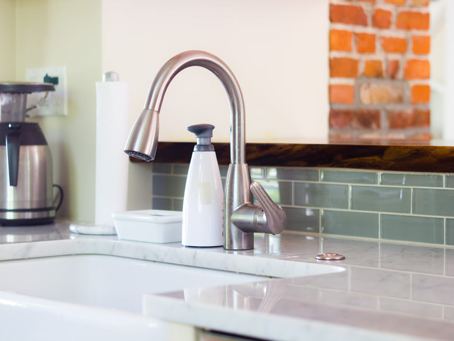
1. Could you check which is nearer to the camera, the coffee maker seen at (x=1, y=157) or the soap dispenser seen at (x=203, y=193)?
the soap dispenser
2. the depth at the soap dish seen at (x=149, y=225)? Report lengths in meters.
1.767 meters
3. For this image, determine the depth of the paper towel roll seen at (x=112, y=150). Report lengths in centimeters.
194.3 centimeters
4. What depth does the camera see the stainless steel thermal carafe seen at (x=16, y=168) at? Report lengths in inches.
79.0 inches
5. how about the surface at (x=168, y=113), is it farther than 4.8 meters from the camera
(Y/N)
N
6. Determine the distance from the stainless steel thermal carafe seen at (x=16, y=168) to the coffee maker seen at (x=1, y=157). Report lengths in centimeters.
3.8 centimeters
